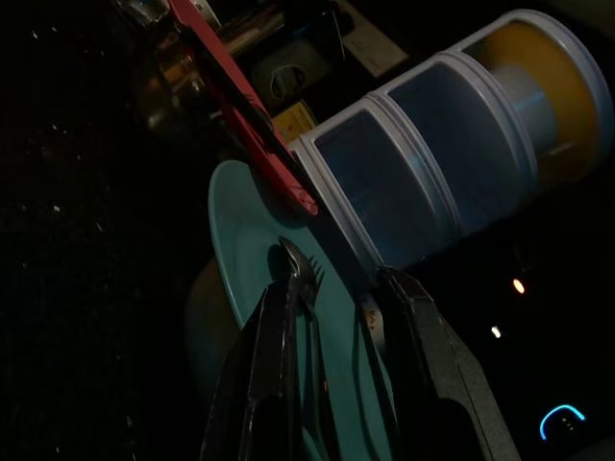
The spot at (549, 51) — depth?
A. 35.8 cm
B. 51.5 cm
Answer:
B
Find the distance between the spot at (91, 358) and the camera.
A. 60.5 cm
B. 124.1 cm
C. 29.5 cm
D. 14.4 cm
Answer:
D
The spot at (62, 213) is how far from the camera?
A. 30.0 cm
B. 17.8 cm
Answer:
B
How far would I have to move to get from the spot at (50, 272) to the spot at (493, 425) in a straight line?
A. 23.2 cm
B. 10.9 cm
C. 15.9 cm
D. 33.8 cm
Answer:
C
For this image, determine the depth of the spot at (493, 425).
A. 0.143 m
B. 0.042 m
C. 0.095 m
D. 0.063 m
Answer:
D
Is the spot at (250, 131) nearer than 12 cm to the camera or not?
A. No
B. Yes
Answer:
A
